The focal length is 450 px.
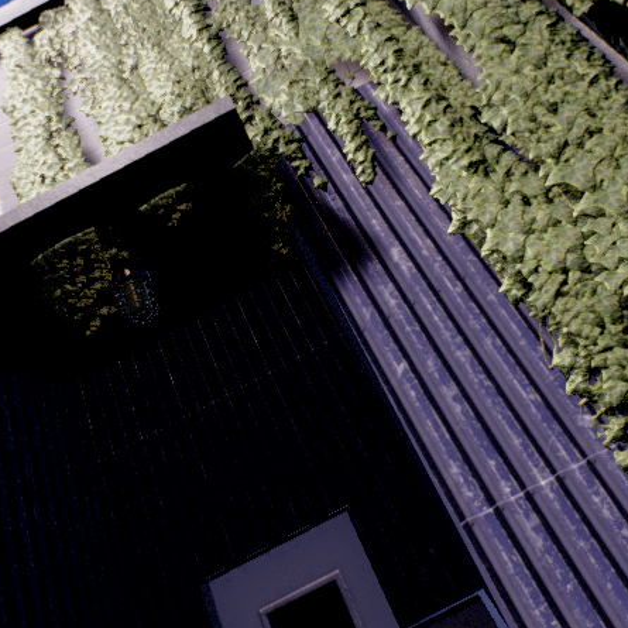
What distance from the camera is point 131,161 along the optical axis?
267 cm

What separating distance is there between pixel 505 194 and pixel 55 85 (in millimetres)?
3708

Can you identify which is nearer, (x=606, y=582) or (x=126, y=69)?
(x=606, y=582)

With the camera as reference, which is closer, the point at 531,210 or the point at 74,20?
the point at 531,210

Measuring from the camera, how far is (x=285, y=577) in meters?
4.39

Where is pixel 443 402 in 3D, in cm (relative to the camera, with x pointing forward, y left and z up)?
(249, -69, -46)

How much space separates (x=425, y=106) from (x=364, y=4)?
1.07m

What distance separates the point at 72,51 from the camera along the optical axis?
370 cm

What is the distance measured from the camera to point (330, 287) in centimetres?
277

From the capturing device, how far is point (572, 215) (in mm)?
2467

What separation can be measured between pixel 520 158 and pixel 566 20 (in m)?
1.04

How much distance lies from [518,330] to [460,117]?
139cm

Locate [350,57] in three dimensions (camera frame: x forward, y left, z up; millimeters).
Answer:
(3154, -269, 1886)

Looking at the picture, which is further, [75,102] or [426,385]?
[75,102]

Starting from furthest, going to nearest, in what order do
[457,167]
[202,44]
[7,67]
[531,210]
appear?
[7,67], [202,44], [457,167], [531,210]

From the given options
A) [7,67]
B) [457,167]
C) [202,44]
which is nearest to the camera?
[457,167]

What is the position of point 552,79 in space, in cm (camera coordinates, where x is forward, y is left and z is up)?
(255, -138, 136)

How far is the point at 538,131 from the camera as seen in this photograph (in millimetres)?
2505

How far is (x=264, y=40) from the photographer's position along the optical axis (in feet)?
11.0

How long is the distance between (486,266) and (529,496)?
120cm

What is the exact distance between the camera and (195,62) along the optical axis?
3.35 m

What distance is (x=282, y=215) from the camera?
9.50ft

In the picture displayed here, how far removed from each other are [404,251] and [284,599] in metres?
3.42
